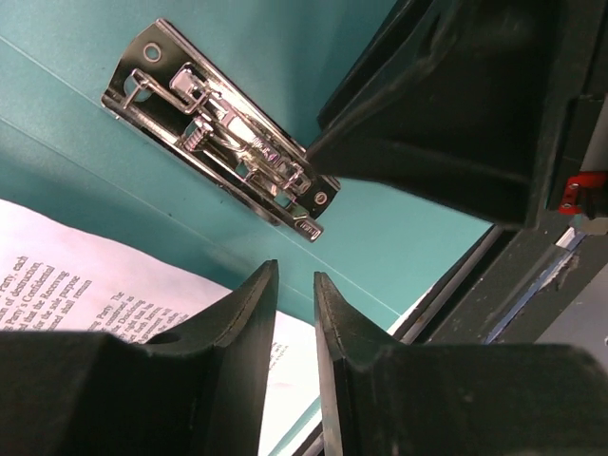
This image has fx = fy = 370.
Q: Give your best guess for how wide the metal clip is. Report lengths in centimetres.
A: 3.2 cm wide.
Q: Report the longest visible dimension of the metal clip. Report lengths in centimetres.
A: It measures roughly 9.7 cm.
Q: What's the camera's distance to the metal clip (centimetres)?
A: Roughly 14.0 cm from the viewpoint.
